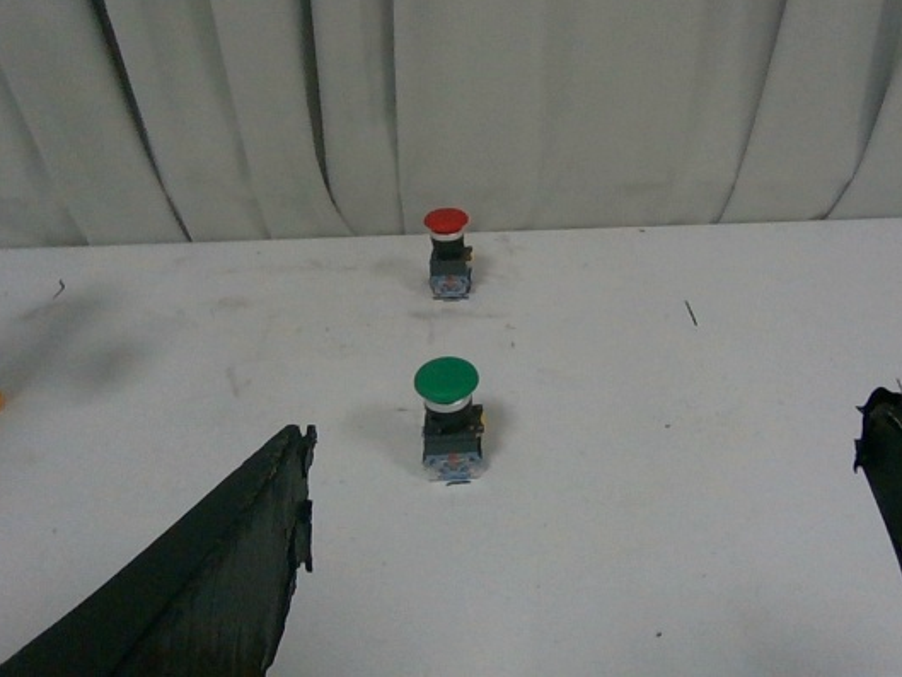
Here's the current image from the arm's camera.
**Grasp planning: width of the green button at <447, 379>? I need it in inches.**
The span of the green button at <447, 379> from edge to edge is 1.5in.

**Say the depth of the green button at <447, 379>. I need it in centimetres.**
The range from the camera to the green button at <447, 379> is 40.2cm.

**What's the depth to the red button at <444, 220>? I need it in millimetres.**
In camera coordinates, the red button at <444, 220> has a depth of 584mm.

